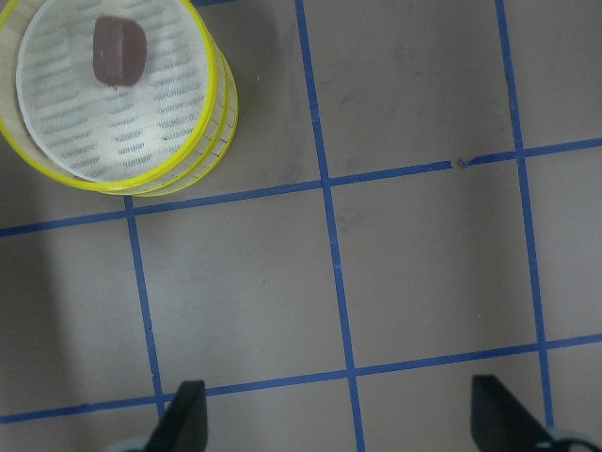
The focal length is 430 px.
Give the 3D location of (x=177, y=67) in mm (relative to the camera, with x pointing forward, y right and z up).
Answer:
(439, -131, 157)

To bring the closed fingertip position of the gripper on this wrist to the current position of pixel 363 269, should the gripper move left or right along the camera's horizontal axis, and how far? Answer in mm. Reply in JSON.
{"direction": "right", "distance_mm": 59}

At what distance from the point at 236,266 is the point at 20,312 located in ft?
0.919

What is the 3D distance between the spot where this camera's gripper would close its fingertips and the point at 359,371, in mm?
406

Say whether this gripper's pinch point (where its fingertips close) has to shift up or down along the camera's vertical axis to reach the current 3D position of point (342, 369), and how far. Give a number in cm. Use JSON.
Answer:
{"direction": "down", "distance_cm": 12.3}

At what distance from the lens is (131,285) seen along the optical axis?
1.772ft

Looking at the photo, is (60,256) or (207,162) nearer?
(207,162)

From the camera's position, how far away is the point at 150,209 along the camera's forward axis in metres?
0.534

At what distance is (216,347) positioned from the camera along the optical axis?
54.3cm

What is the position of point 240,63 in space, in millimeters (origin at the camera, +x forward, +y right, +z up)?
(523, -80, 192)

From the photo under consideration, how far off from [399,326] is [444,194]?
0.561 ft

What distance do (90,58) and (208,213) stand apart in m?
0.206

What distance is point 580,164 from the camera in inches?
20.57

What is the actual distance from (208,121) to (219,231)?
163 mm

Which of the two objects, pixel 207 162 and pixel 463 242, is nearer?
pixel 207 162

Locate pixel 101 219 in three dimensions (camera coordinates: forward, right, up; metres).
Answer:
(0.536, -0.254, 0.004)

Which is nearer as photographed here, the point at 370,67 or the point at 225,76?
the point at 225,76

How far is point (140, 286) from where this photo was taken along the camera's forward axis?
540mm

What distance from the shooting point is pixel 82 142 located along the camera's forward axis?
44.5 cm

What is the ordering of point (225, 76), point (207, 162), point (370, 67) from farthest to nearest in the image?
point (370, 67), point (207, 162), point (225, 76)

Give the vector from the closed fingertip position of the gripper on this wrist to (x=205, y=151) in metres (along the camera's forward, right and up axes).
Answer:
(0.297, -0.117, 0.136)

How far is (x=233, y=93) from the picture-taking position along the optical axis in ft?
1.617

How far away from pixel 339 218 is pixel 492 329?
23.3cm

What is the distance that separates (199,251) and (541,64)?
0.467 m

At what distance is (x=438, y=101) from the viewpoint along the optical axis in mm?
521

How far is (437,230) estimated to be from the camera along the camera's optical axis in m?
0.531

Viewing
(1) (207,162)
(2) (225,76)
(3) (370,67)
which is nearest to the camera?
(2) (225,76)
